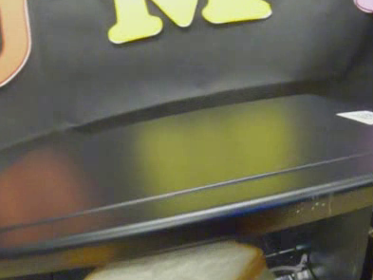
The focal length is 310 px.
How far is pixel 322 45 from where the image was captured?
59.8 centimetres

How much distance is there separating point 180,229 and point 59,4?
28.35 inches

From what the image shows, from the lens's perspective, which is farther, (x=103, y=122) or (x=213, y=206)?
(x=103, y=122)

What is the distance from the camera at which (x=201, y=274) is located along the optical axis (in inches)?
6.65

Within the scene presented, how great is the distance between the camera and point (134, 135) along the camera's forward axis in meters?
0.241

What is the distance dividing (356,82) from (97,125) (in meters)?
0.556

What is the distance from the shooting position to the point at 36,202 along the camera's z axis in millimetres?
132

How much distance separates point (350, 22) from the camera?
0.588 metres

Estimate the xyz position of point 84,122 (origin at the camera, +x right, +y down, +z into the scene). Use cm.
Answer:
(-20.7, -4.9, 61.9)

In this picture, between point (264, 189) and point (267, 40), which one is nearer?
point (264, 189)

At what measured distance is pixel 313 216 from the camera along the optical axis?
9.2cm

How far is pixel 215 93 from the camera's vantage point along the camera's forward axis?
61.3 cm

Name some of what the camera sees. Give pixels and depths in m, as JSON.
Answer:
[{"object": "toaster oven", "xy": [247, 214], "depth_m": 0.090}]

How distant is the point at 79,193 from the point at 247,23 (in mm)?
601

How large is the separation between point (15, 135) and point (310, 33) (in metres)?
0.674

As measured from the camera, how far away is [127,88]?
61.9 centimetres

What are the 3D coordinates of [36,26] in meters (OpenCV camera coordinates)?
(-0.333, -0.315, 0.609)

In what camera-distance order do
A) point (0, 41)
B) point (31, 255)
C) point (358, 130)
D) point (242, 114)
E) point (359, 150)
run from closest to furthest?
point (31, 255), point (359, 150), point (358, 130), point (242, 114), point (0, 41)
